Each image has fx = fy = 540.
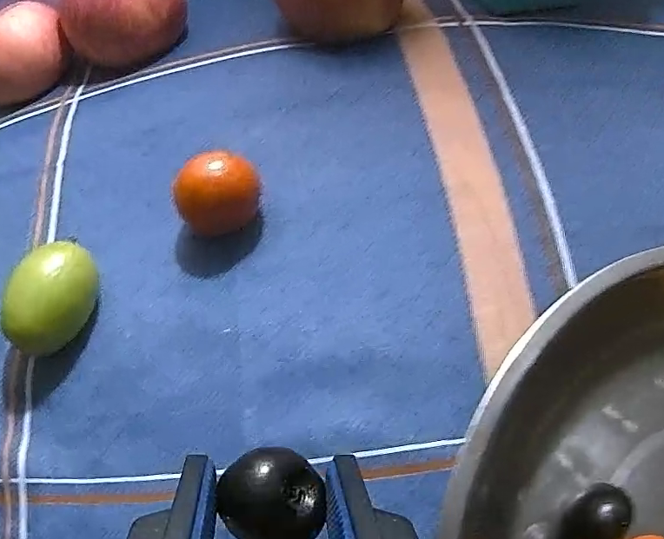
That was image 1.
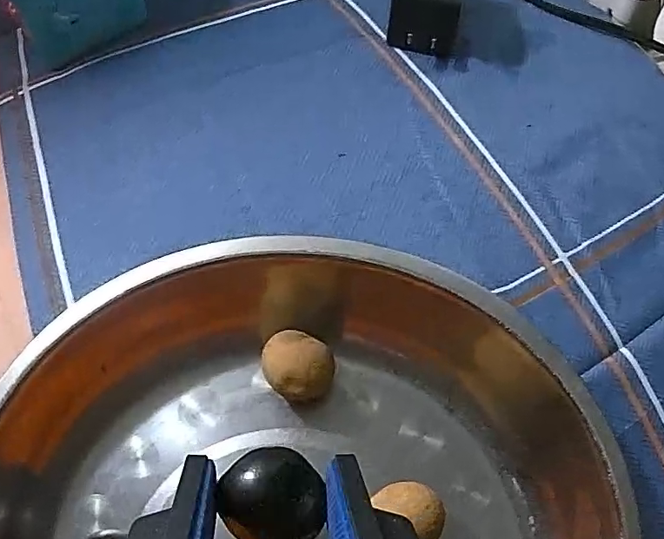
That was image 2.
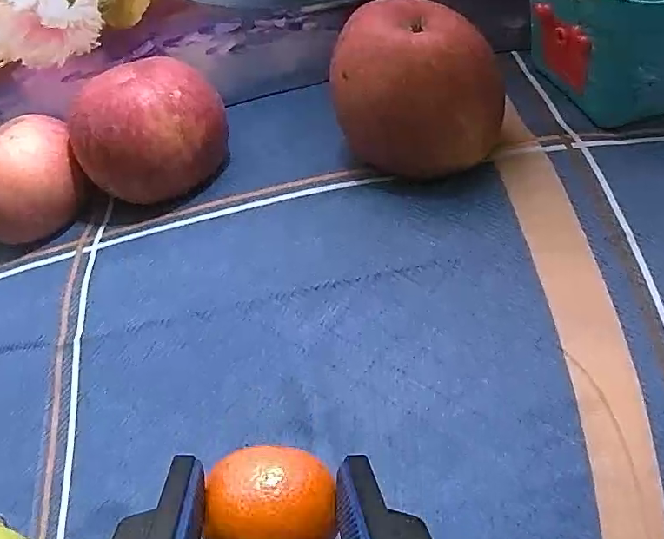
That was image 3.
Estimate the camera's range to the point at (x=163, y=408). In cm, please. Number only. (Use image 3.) 18.6
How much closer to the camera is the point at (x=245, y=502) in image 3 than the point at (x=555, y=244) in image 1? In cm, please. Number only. 10.3
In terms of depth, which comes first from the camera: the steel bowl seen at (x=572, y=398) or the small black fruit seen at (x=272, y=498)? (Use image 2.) small black fruit
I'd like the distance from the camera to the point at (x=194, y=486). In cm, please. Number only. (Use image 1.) 9.6
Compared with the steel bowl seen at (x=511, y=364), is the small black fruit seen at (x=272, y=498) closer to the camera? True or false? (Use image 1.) True.
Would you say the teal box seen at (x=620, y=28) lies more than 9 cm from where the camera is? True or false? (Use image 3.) True.
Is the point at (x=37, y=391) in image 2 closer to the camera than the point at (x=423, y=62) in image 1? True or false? True.
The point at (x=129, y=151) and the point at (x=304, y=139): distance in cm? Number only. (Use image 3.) 8.6
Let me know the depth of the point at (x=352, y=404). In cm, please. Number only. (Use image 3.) 17.5
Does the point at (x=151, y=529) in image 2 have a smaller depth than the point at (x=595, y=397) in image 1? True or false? True.
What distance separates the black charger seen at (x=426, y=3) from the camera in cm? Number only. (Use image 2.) 25.2
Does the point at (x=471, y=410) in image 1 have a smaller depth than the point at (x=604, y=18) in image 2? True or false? True.
